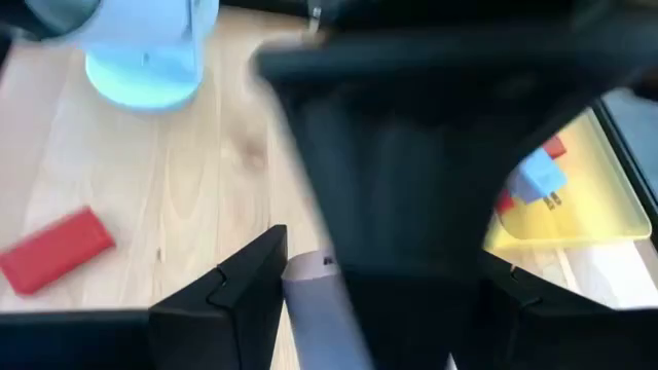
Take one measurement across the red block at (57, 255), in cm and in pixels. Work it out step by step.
Real size ≈ 3.6 cm
Edges: (42, 230), (67, 271)
Size in the image = √((67 - 42)² + (271 - 230)²) = 48 px
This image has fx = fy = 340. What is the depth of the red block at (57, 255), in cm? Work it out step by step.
Depth = focal length · real size / size in the image = 340 · 3.6 / 48 = 25.5 cm
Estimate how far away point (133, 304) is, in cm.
25.0
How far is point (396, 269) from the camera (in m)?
0.07
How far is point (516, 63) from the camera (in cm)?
4.6
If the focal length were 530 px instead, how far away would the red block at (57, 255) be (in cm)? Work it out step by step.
Depth = focal length · real size / size in the image = 530 · 3.6 / 48 = 39.8 cm
